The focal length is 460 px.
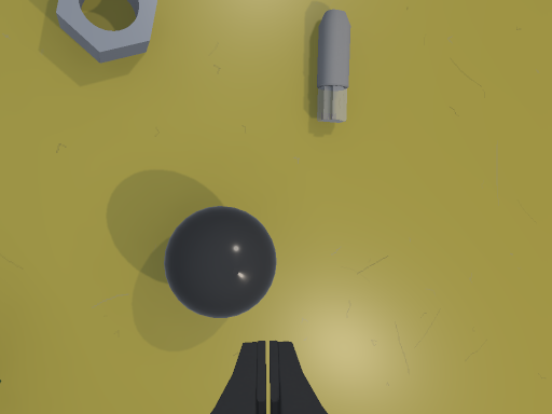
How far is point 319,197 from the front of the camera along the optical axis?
0.713ft

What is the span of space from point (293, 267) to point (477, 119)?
13.0 centimetres

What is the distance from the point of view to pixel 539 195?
267 millimetres

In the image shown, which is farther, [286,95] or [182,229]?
[286,95]

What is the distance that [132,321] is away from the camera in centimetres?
19.0

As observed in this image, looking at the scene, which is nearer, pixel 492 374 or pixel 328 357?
pixel 328 357

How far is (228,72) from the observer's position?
19.9 centimetres

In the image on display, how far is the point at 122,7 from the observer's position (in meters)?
0.183

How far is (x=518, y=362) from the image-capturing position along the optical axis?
26.8 centimetres

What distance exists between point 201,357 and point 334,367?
0.067 meters

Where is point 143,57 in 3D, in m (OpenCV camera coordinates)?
(-0.054, -0.061, 0.187)

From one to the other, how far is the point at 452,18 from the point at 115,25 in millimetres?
167

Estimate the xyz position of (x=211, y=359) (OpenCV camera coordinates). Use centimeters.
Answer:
(-2.8, 6.7, 20.3)

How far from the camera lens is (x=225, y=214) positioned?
17.0cm

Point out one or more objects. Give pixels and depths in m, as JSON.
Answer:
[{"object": "ball", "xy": [220, 262], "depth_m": 0.158}, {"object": "nut", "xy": [106, 40], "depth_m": 0.166}, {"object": "plug", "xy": [333, 66], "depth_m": 0.203}]

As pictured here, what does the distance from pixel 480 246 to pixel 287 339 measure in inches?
4.74

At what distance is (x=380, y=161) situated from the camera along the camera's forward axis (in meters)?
0.228

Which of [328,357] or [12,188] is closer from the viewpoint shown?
[12,188]
